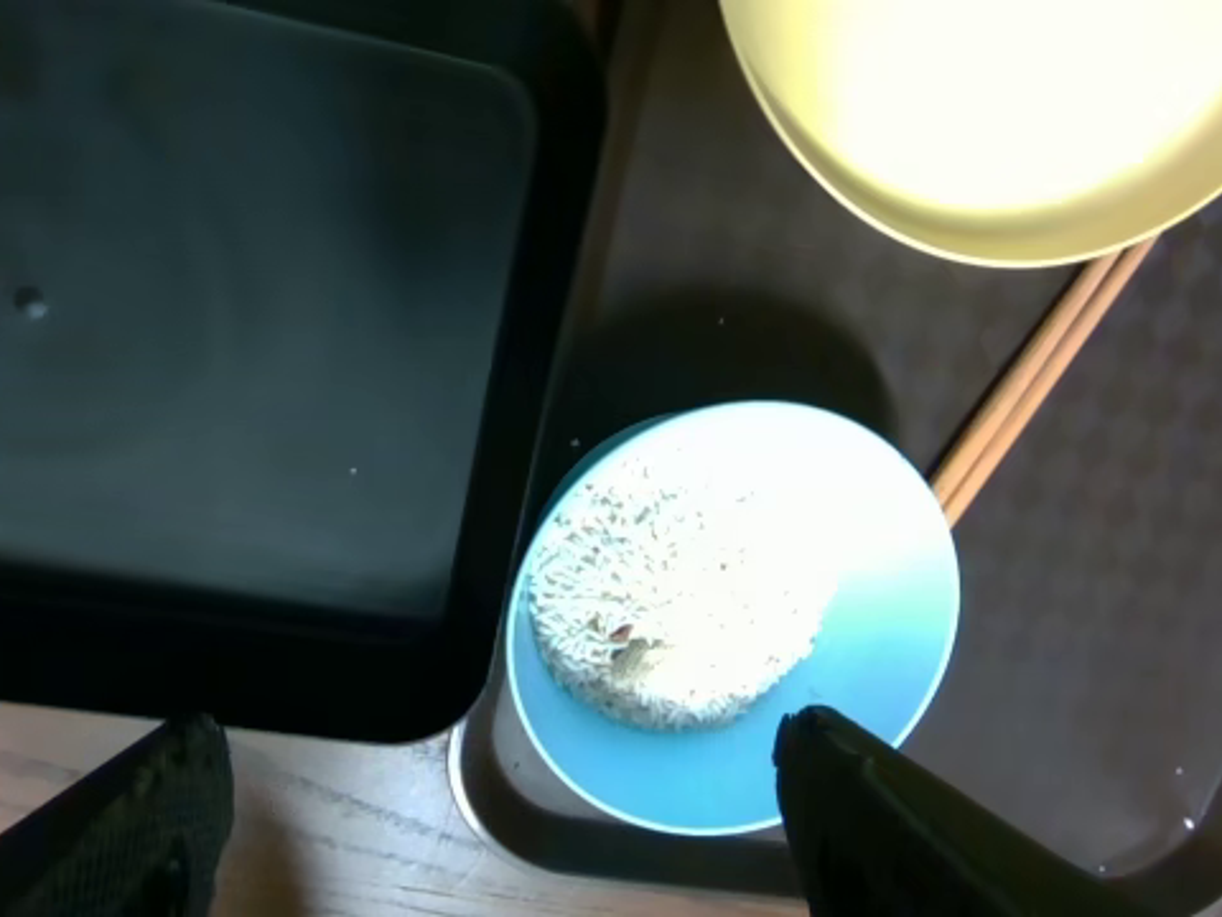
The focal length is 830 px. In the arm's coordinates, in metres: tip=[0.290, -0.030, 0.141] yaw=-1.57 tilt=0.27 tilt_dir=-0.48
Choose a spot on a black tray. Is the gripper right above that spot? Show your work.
Black tray: at (126, 255)
Going straight down, the gripper lands at: (429, 464)
Gap right in the image ~ -0.080 m
Gap up in the image ~ 0.058 m
Image right, in the arm's axes = (cos(yaw), sin(yaw)) = (cos(-1.57), sin(-1.57)) = (0.001, -1.000)
Image up, in the arm's axes = (-sin(yaw), cos(yaw)) = (1.000, 0.001)
Move = gap right * image right + gap up * image up = -0.080 * (0.001, -1.000) + 0.058 * (1.000, 0.001) = (0.058, 0.080) m
New position = tip + move = (0.290, -0.030) + (0.058, 0.080) = (0.348, 0.050) m
Length of the move = sqrt(0.058**2 + 0.080**2) = 0.099 m
Lined up (within 0.02 m)? 0.099 >= 0.02, so no
